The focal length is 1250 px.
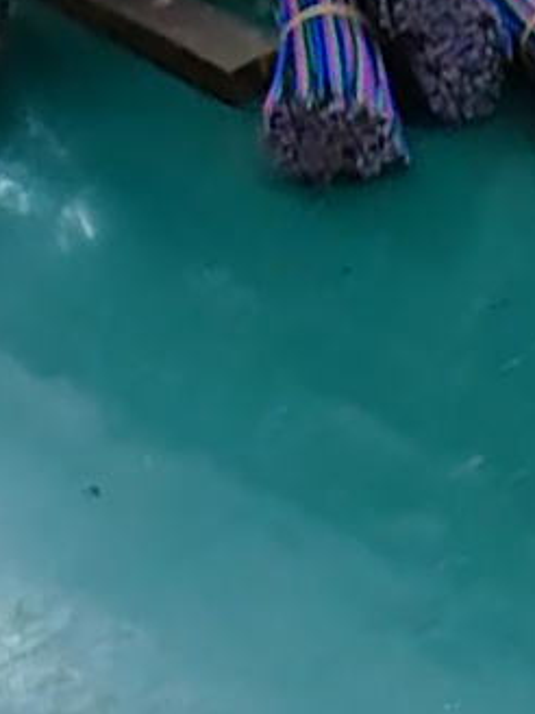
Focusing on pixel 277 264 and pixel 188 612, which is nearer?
pixel 188 612

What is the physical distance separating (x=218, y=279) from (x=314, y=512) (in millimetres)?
106

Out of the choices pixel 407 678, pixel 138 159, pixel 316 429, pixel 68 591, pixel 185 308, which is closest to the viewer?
pixel 407 678

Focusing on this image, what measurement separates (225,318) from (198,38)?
6.77 inches

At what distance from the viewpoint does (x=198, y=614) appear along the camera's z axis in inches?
12.45

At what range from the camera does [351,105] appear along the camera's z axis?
0.432m

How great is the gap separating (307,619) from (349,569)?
0.060ft

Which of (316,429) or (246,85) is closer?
(316,429)

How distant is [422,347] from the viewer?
0.375m

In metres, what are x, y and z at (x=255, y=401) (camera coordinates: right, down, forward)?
(-0.003, 0.013, 0.369)

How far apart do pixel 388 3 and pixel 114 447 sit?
0.193m

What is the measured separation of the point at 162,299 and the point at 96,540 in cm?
10.4

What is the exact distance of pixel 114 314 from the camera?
41.4 centimetres

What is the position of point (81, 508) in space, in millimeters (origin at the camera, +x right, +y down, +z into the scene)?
(-50, 41, 345)

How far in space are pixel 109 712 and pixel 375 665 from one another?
64mm

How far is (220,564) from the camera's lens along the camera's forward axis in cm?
32.6

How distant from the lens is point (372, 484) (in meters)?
0.340

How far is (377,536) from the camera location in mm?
325

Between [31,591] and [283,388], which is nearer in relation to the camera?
[31,591]

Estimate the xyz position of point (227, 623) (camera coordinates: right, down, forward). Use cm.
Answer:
(-1.0, 6.7, 31.2)

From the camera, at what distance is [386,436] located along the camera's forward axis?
35.3 cm

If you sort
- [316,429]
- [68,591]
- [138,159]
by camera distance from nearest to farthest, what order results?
[68,591] → [316,429] → [138,159]

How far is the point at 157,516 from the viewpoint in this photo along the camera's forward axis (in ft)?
1.121
